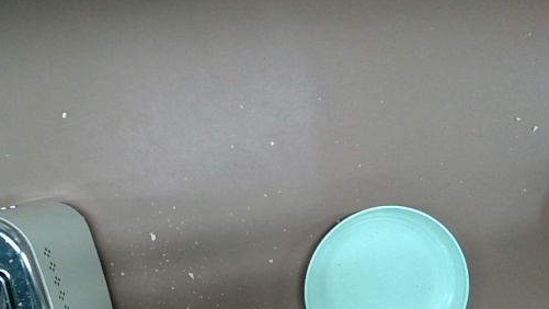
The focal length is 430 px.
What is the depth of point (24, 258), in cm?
33.0
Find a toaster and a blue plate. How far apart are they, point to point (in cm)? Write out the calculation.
Toaster: at (12, 278), depth ≈ 32.9 cm
Blue plate: at (387, 278), depth ≈ 52.0 cm
Offset across the image ≈ 36.7 cm
Depth offset = 52.0 - 32.9 = 19.1 cm
Total distance = sqrt(offset across the image^2 + depth offset^2) = sqrt(36.7^2 + 19.1^2) = 41.4 cm
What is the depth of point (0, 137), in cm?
50.0
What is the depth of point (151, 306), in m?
0.52
